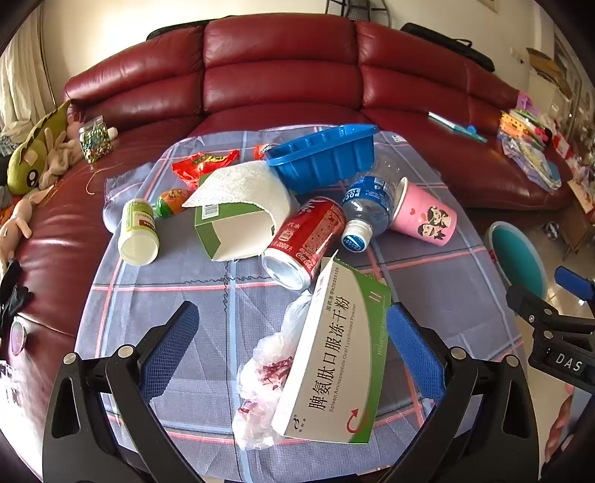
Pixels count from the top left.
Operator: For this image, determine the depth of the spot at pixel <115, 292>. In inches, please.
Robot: roughly 8.8 inches
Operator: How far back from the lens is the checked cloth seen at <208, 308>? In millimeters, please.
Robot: roughly 222 millimeters
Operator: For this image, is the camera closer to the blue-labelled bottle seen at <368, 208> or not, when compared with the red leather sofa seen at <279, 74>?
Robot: yes
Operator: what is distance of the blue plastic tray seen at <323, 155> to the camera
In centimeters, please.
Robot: roughly 24.5 centimeters
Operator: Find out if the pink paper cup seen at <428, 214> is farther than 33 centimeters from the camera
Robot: no
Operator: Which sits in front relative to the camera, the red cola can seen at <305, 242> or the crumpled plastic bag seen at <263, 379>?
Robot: the crumpled plastic bag
